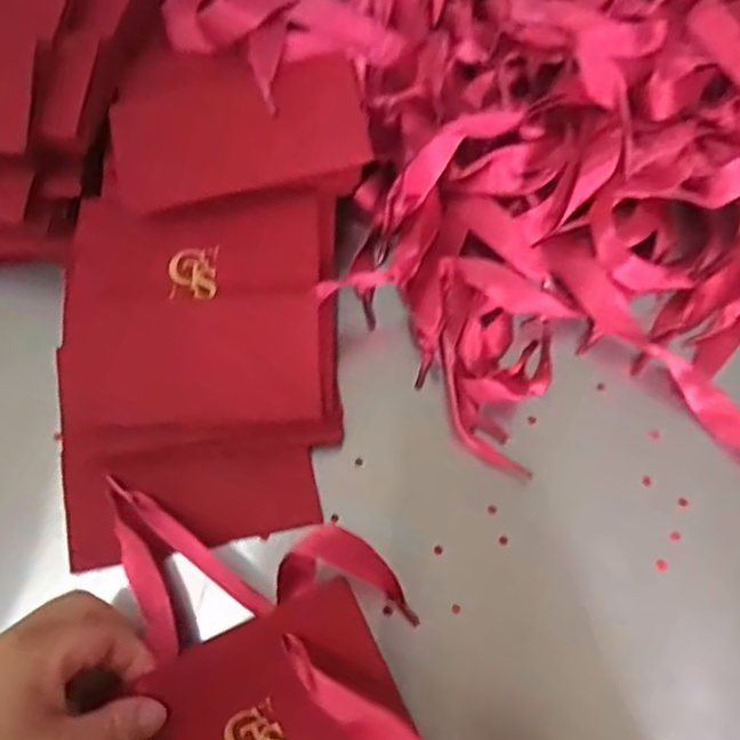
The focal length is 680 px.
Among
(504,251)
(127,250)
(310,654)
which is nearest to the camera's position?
(310,654)

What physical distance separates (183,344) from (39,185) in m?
0.131

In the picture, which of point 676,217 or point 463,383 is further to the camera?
point 676,217

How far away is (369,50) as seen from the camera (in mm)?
415

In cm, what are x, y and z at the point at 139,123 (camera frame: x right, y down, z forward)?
(-12.8, -13.4, 38.1)

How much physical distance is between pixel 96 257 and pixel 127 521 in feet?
0.481

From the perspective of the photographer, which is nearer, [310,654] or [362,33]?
[310,654]

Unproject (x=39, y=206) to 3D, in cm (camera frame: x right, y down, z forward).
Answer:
(-19.4, -9.5, 39.9)

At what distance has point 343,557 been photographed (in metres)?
0.334

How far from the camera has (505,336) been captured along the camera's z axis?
0.411m

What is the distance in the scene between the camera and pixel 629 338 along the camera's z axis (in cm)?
40.7

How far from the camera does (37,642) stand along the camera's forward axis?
0.918ft

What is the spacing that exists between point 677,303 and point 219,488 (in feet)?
0.959

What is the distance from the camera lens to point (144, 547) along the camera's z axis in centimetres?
35.2

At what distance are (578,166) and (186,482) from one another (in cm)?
29.1

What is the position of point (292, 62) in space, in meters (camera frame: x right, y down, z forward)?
(-0.045, -0.170, 0.393)

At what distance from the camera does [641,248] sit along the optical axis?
420mm

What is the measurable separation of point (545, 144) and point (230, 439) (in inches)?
9.90

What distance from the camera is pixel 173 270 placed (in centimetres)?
38.7

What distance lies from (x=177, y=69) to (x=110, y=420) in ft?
0.646

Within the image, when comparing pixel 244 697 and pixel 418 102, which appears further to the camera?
pixel 418 102

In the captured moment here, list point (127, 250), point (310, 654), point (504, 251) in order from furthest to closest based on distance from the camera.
point (504, 251) > point (127, 250) > point (310, 654)

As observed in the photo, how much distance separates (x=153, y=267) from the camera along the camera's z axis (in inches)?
15.05
